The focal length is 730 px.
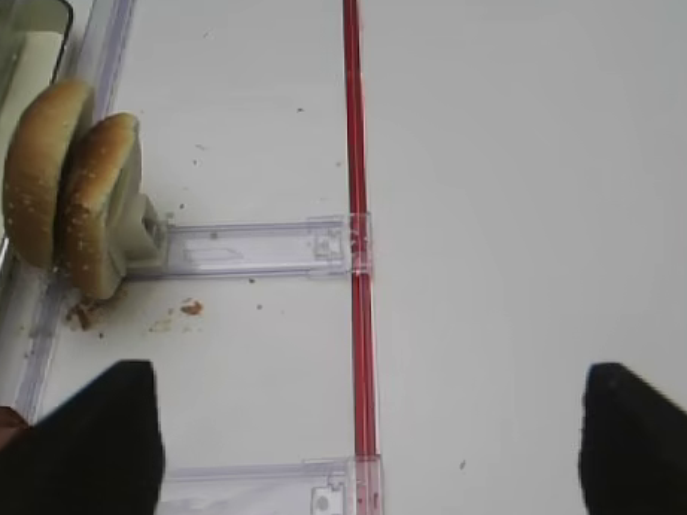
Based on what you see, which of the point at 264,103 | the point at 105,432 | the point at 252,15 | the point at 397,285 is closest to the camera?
the point at 105,432

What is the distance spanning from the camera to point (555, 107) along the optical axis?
1.520 ft

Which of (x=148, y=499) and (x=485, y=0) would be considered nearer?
(x=148, y=499)

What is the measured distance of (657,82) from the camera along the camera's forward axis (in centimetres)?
47.2

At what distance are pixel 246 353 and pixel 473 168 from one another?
0.175 m

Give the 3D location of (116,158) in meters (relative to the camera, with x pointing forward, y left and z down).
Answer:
(0.341, 0.105, -0.046)

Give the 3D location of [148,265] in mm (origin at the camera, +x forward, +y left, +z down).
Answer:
(397, 105, 4)

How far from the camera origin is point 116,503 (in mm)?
105

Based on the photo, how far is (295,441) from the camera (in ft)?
1.153

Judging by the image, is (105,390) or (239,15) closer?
(105,390)

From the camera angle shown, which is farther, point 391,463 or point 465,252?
point 465,252

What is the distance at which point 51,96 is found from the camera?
13.06 inches

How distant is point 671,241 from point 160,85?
13.15 inches

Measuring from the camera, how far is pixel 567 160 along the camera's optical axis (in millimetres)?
439

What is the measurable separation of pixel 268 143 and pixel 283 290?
0.354 feet

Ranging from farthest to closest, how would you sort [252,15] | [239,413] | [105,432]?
[252,15] > [239,413] > [105,432]

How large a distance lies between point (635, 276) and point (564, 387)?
81 millimetres

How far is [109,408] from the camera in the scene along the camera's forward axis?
0.102 meters

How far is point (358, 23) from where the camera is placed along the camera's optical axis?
51.4 centimetres

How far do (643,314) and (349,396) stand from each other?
0.160m

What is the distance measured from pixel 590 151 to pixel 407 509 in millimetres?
243

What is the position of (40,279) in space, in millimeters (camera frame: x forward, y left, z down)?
(406, 164, 11)

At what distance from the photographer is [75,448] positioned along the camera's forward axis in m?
0.092
